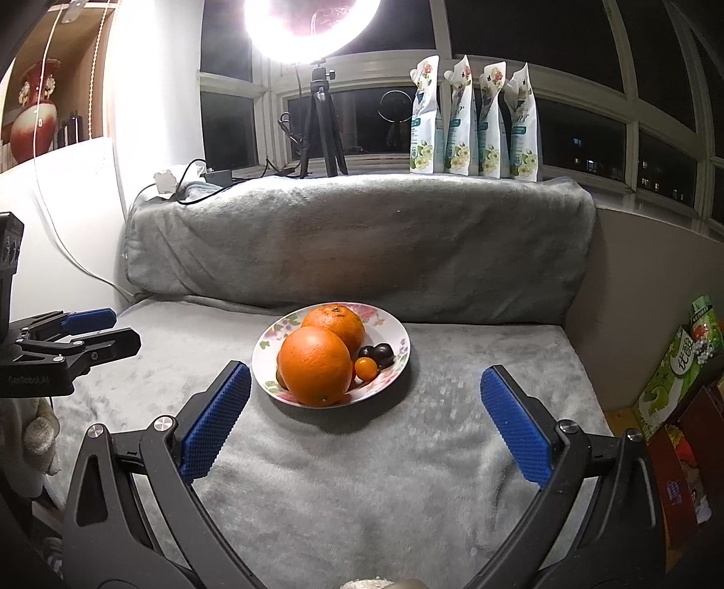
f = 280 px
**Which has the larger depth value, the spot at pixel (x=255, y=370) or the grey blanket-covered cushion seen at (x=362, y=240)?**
the grey blanket-covered cushion seen at (x=362, y=240)

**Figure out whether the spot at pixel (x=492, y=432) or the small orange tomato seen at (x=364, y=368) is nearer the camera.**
the spot at pixel (x=492, y=432)

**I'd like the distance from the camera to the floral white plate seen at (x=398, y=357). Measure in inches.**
around 11.5 in

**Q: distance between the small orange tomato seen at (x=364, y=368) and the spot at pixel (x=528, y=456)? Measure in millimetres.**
around 219 mm

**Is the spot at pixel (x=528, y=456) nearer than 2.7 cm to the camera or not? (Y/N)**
N

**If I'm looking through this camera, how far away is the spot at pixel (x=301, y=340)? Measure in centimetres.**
around 23.1 cm

